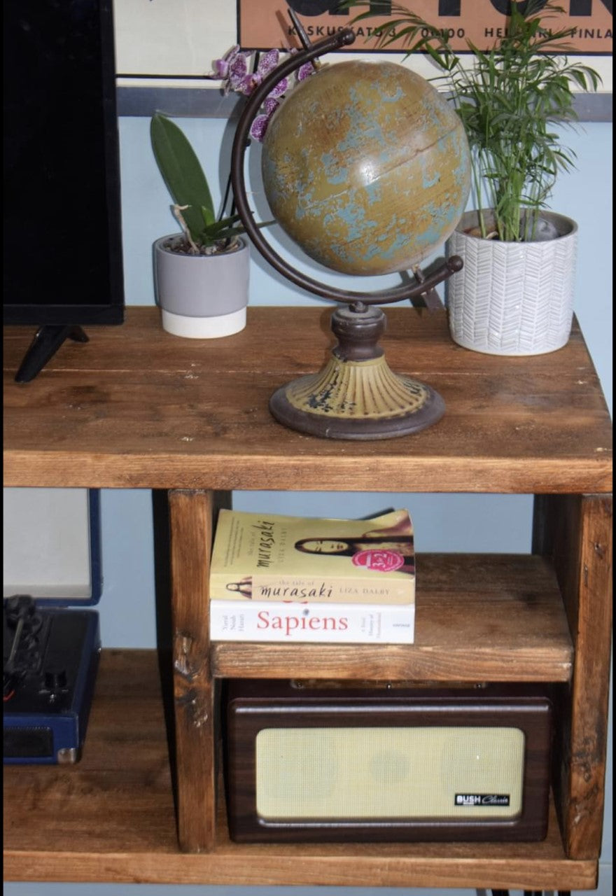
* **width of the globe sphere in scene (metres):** 0.20
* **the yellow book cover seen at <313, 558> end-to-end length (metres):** 0.20
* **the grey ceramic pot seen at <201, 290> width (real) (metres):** 0.11
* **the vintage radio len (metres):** 0.32
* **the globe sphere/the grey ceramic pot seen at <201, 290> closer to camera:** globe sphere
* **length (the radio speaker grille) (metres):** 0.27
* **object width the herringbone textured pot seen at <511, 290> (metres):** 0.16
